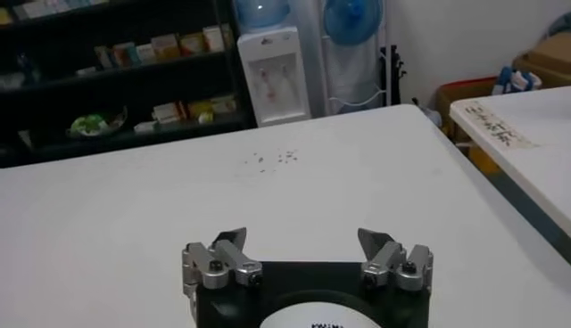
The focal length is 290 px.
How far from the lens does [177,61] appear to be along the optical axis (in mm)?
1545

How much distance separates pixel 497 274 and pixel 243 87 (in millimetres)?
1726

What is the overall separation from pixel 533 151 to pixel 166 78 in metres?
1.918

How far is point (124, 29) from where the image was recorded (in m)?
1.718

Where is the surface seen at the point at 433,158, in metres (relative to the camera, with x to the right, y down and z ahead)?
(0.229, -0.011, 0.461)

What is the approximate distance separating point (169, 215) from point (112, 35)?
5.760 feet

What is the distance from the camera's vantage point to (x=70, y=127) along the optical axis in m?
1.977

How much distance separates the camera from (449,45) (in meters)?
1.757

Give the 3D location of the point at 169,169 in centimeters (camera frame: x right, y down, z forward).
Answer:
(-24.4, 0.9, 59.8)

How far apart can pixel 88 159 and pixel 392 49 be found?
1561mm

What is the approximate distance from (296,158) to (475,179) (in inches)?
11.20

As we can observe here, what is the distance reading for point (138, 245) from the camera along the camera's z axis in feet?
1.383

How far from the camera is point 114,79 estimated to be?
185.5 centimetres

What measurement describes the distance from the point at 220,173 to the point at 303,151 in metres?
0.162

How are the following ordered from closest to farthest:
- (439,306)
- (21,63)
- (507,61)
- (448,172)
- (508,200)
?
1. (439,306)
2. (508,200)
3. (448,172)
4. (21,63)
5. (507,61)

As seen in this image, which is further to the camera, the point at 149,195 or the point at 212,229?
the point at 149,195

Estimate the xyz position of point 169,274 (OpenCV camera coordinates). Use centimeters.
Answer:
(-15.0, 13.7, 36.3)

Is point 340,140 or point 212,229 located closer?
point 212,229

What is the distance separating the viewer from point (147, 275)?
1.208 ft

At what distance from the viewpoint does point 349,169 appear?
481mm

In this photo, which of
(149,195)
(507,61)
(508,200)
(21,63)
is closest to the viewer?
(508,200)

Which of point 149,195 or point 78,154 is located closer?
point 149,195

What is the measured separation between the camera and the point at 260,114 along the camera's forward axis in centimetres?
159.6
